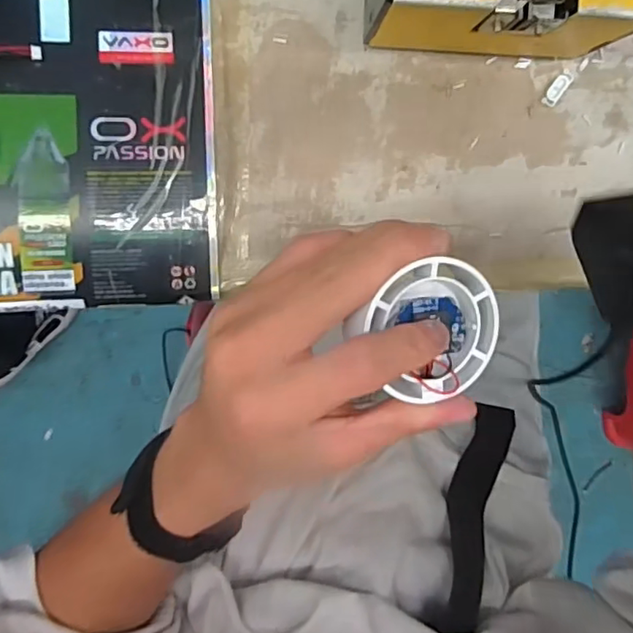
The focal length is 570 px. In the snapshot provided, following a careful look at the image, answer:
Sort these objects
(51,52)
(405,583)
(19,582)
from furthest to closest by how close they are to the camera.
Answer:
(405,583) → (19,582) → (51,52)

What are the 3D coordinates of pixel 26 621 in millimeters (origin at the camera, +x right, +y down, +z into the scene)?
(-143, 150, 312)

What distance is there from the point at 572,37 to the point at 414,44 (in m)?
0.091

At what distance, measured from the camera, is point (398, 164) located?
1.028ft

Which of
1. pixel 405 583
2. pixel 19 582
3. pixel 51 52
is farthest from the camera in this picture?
pixel 405 583

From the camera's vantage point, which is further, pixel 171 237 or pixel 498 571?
pixel 498 571

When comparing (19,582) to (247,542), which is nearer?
(19,582)

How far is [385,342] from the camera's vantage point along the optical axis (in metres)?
0.184

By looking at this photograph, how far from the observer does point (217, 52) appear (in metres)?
0.297

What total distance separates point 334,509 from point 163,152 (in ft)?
0.871

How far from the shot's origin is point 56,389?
106.4 cm

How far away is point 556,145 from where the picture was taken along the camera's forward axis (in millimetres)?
316

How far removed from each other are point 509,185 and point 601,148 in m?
0.060

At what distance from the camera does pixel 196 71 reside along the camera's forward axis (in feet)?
0.978

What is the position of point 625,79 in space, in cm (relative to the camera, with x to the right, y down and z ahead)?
(18.1, -13.8, 30.9)

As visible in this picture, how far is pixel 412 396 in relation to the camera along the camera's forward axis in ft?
0.687

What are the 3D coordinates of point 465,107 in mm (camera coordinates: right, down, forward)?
(86, -120, 311)

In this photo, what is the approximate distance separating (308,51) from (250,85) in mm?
37

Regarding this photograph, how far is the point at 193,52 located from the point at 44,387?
0.902 m

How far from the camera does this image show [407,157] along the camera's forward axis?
313 mm

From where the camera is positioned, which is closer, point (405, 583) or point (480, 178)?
point (480, 178)

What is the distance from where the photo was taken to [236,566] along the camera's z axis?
405 millimetres

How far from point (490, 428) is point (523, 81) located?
0.256m
